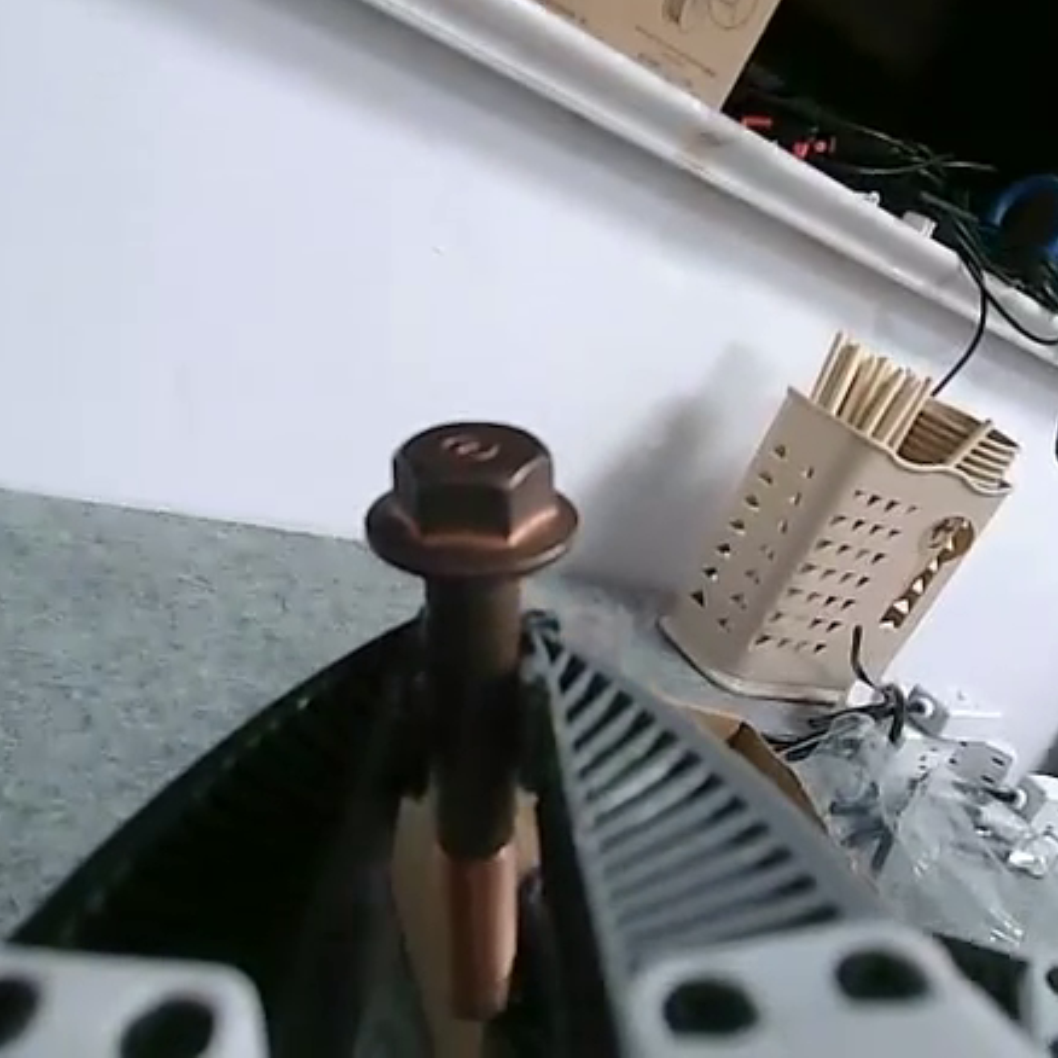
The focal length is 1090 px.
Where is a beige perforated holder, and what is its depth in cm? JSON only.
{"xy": [841, 537], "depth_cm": 57.7}
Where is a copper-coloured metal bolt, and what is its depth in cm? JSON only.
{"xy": [472, 515], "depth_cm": 10.4}
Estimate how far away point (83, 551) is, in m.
0.42
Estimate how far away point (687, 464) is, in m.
0.66
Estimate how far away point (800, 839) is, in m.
0.09
